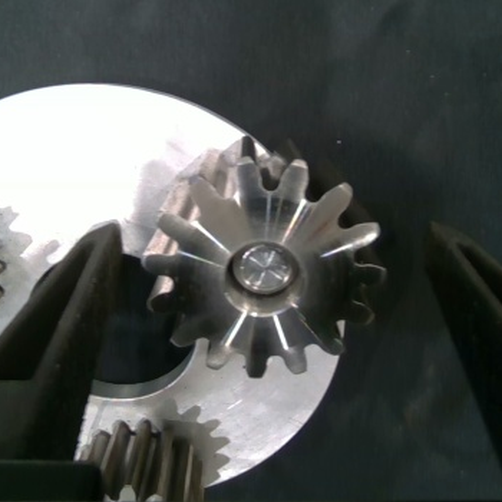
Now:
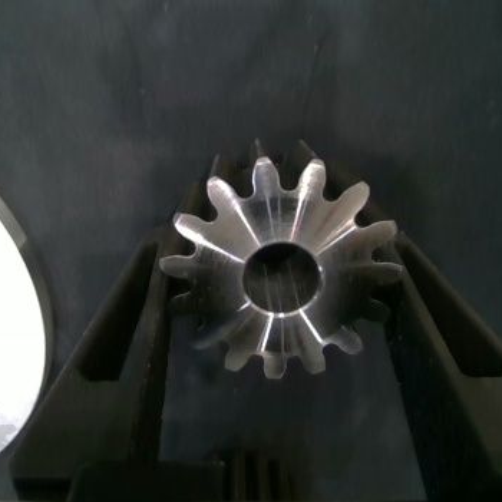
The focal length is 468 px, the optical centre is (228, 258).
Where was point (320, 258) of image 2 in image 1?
moved
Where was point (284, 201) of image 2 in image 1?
moved
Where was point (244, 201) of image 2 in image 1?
moved
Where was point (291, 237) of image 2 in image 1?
moved
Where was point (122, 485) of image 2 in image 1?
on the gripper
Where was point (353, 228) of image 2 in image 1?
moved
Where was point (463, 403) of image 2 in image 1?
on the gripper
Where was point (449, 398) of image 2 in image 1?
on the gripper
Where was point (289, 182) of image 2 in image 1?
on the gripper
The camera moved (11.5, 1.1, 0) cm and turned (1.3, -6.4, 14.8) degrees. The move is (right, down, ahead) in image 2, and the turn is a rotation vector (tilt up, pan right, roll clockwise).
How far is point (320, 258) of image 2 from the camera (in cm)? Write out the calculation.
In image 1: it moved, so can't triangulate
Estimated depth ~ 9.5 cm
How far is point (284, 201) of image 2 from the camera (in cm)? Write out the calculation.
In image 1: it moved, so can't triangulate
Estimated depth ~ 9.3 cm
